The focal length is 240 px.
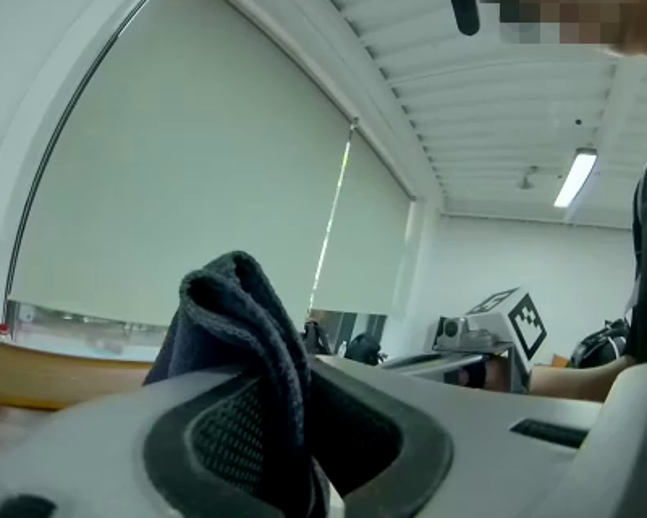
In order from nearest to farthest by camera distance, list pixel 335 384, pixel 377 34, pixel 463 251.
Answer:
pixel 335 384 → pixel 377 34 → pixel 463 251

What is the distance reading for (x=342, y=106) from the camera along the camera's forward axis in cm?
178.4

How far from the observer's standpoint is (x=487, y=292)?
10.496 feet

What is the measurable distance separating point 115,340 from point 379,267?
243.5cm

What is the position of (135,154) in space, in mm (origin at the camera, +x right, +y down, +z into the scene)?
(-798, -439, 799)

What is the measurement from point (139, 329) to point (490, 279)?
3.981 m

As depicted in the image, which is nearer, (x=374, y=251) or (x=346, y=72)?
(x=346, y=72)

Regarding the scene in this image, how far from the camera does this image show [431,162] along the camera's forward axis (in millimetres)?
2870

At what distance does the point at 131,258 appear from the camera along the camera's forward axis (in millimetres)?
862

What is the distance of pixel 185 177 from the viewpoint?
0.996m

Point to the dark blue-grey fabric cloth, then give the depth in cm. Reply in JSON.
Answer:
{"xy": [251, 331], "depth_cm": 9.2}

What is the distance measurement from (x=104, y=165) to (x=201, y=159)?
454mm

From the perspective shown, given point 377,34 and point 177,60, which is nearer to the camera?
point 177,60

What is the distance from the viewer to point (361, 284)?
2.417 metres

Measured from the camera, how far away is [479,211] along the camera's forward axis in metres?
3.390

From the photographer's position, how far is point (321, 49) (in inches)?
52.97

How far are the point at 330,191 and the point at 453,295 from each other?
2.607m

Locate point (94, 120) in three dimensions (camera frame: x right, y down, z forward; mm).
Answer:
(-912, -548, 633)
